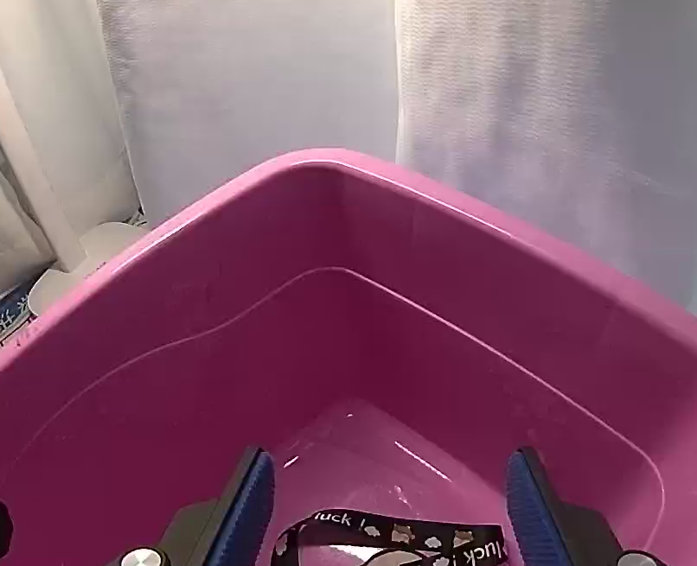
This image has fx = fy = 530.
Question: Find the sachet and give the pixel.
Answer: I can't answer that: there isn't a sachet in the photo.

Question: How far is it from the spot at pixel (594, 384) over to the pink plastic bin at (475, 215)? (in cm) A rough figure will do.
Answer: The spot at pixel (594, 384) and the pink plastic bin at (475, 215) sit about 9 cm from each other.

